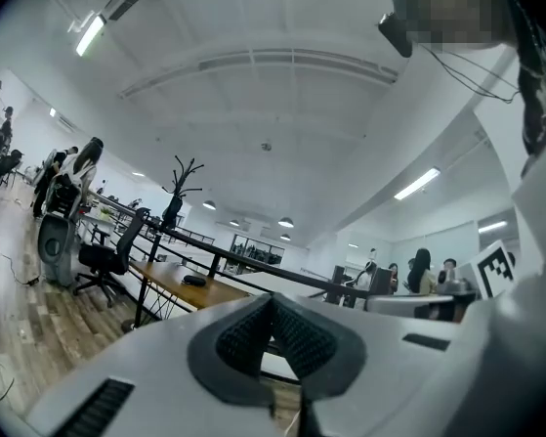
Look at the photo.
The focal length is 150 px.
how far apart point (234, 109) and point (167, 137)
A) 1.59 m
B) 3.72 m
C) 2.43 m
C
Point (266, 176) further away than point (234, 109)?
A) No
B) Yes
B
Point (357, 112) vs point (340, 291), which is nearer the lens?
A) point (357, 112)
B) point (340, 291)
B
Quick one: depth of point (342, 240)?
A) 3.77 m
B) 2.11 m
A
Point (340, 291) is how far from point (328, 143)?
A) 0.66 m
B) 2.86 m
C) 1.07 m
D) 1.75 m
B
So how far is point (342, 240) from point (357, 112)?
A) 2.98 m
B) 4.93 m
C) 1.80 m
A
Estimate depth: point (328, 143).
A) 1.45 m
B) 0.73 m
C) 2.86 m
C
